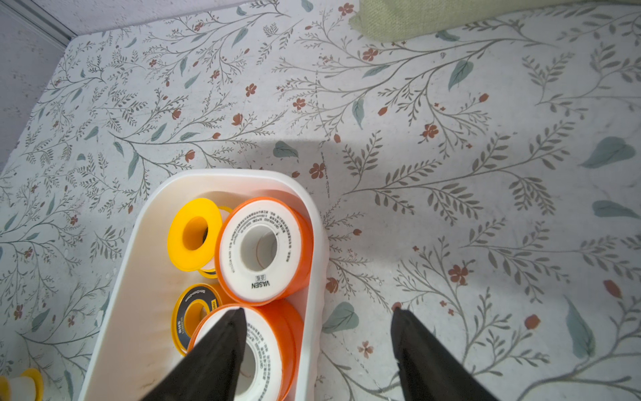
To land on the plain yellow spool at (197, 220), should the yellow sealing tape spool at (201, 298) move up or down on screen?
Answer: Up
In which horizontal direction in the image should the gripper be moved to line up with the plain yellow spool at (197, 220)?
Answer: Left
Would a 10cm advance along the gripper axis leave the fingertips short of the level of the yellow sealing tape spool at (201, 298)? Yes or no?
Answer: No
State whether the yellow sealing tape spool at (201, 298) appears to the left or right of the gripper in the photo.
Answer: Left
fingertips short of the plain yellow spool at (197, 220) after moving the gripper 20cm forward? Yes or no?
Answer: No
